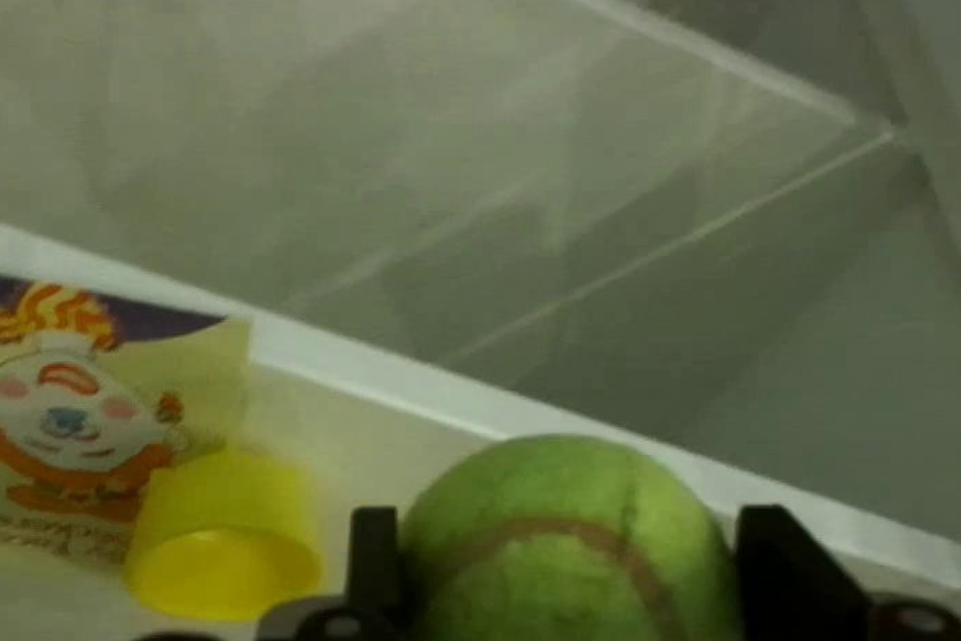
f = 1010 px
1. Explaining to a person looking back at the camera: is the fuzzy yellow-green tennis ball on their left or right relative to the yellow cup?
left
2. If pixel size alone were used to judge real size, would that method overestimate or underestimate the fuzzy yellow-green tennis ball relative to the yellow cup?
overestimate
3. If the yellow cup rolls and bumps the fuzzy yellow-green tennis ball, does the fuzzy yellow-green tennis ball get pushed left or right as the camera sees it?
right
